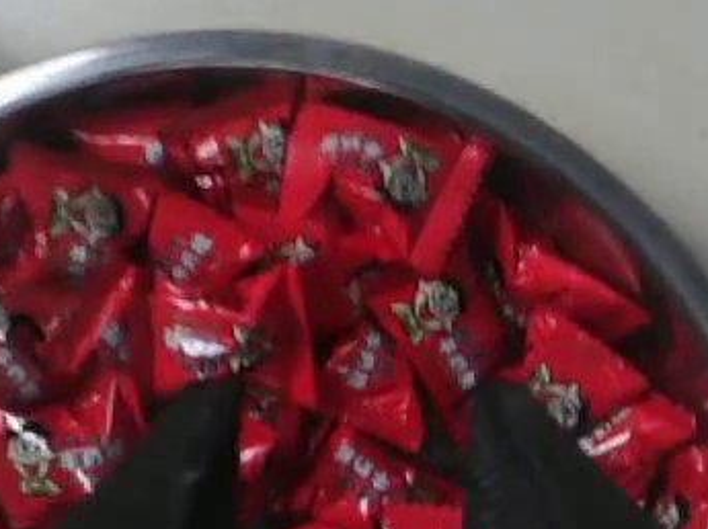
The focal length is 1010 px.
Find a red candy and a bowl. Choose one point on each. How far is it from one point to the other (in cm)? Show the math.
Red candy: at (571, 370), depth ≈ 21.5 cm
Bowl: at (698, 357), depth ≈ 20.3 cm
Difference in the image plane ≈ 2.3 cm
Depth difference = 21.5 − 20.3 = 1.2 cm
Total distance = √(difference in the image plane² + depth difference²) = √(2.3² + 1.2²) = 2.6 cm
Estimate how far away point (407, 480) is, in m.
0.224
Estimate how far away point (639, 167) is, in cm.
24.1
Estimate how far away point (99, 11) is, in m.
0.257
